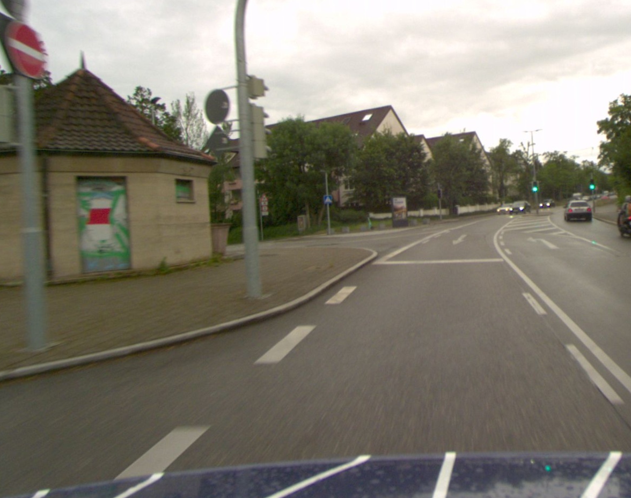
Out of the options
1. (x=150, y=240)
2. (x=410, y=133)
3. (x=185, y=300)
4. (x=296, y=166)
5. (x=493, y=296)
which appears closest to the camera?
(x=493, y=296)

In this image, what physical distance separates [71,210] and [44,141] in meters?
1.44

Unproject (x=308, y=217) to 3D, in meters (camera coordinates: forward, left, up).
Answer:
(47.26, 0.07, 2.99)

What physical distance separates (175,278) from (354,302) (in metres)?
5.03

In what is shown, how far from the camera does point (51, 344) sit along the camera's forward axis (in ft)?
24.0

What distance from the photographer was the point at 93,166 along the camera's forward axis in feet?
36.9

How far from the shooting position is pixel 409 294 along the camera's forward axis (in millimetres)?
8962

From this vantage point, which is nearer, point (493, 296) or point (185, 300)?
point (493, 296)

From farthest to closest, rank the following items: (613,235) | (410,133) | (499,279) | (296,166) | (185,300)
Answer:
1. (410,133)
2. (296,166)
3. (613,235)
4. (499,279)
5. (185,300)

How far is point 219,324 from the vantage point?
24.6ft

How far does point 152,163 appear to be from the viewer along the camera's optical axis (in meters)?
11.7

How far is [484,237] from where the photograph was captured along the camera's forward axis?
69.0ft

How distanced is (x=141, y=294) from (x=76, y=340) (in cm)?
302

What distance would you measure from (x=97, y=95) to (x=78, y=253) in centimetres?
393

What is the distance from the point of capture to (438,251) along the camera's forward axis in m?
16.4

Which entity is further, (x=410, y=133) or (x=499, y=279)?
(x=410, y=133)

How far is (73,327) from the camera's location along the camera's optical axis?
8.16 meters

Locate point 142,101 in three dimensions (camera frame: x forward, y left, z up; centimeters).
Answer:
(4078, 1205, 1120)

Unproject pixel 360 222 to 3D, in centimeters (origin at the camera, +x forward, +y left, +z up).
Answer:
(4707, -473, 246)

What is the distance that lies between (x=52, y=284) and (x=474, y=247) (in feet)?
40.0

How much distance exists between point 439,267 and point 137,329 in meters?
6.96

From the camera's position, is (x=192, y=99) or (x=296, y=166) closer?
(x=296, y=166)

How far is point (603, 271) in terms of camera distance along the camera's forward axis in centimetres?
983
